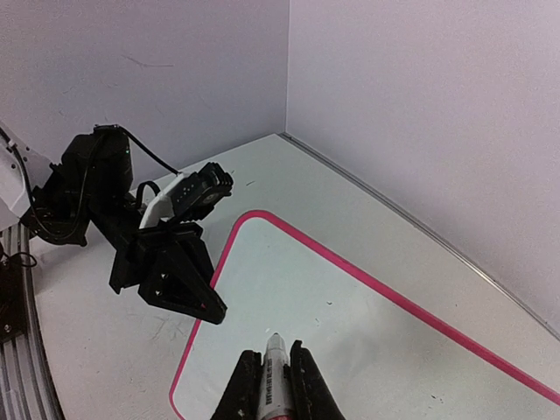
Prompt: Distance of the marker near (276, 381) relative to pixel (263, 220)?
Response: 16cm

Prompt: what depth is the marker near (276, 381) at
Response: 7cm

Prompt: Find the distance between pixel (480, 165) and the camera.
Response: 44cm

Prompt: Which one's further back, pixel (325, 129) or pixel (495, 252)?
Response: pixel (325, 129)

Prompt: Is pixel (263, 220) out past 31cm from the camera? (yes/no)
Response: no

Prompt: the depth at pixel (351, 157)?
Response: 71cm

